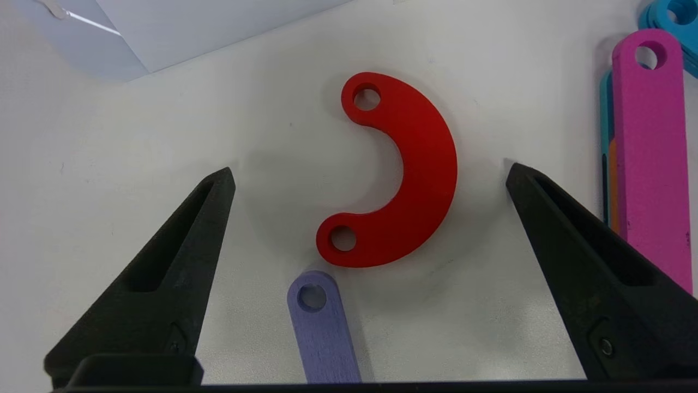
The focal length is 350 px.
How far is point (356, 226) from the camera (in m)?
0.121
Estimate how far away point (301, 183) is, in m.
0.131
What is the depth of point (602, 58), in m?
0.126
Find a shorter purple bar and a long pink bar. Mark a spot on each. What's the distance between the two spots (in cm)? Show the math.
Shorter purple bar: at (323, 337), depth ~ 12.1 cm
Long pink bar: at (648, 89), depth ~ 11.4 cm
Difference across the image ~ 13.6 cm
Depth difference = 12.1 - 11.4 = 0.7 cm
Total distance = sqrt(difference across the image**2 + depth difference**2) = sqrt(13.6**2 + 0.7**2) = 13.6 cm
